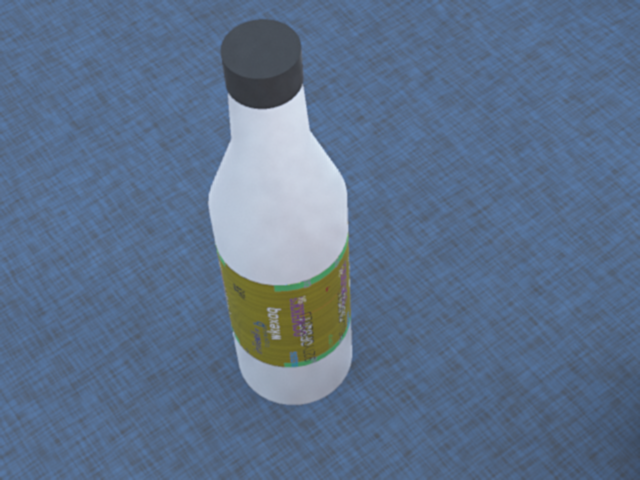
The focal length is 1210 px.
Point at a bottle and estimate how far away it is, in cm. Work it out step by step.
Position in the image: (280, 224)
Edge pixels: (210, 214), (346, 209)
Apparent size = sqrt((346 - 210)^2 + (214 - 209)^2) = 136 px
Actual size: about 5.8 cm
Distance = focal length * actual size / apparent size = 1210 * 5.8 / 136 = 51.6 cm
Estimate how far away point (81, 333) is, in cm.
64.7
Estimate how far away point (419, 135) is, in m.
0.715
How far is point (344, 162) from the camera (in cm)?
70.6
